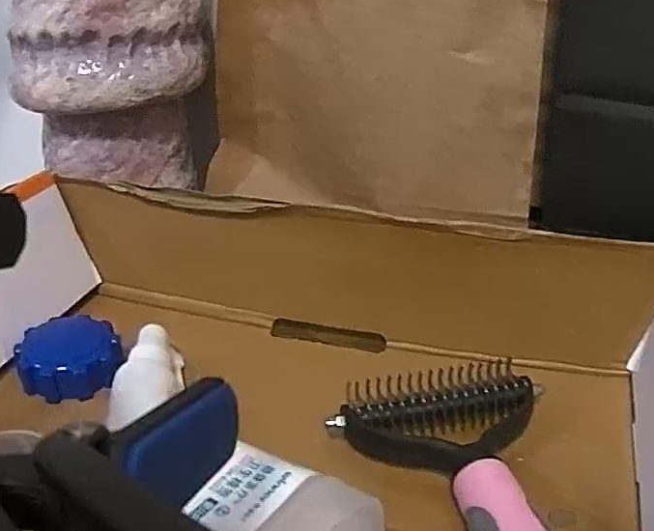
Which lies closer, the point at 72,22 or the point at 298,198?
the point at 72,22

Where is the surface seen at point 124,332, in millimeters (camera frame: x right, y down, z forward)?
(-105, 35, 358)

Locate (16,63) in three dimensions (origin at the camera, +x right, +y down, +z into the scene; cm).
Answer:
(-19.3, -11.6, 39.4)

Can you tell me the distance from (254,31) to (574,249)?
0.749ft

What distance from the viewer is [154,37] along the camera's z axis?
0.389 meters

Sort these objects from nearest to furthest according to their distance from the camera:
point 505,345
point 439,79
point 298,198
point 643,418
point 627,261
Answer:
point 643,418, point 627,261, point 505,345, point 439,79, point 298,198

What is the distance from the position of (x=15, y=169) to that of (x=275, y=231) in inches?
15.04

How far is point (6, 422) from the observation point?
11.46 inches

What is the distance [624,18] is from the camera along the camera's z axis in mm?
274

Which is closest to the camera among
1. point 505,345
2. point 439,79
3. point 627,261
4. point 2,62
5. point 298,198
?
point 627,261

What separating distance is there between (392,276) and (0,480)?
26.0 centimetres

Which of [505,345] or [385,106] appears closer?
[505,345]

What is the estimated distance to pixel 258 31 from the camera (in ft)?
1.328

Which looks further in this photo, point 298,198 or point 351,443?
point 298,198

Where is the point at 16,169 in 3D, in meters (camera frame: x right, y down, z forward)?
(-0.287, -0.081, 0.610)

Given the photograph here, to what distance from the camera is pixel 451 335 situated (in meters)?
0.335

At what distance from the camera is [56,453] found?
0.287ft

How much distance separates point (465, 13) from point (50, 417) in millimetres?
275

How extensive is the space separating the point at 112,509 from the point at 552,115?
10.85 inches

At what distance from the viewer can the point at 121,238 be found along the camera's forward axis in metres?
0.375

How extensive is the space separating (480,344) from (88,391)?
183 millimetres

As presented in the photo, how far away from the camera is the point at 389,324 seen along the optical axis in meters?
0.344

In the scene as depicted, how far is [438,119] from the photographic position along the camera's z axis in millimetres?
360
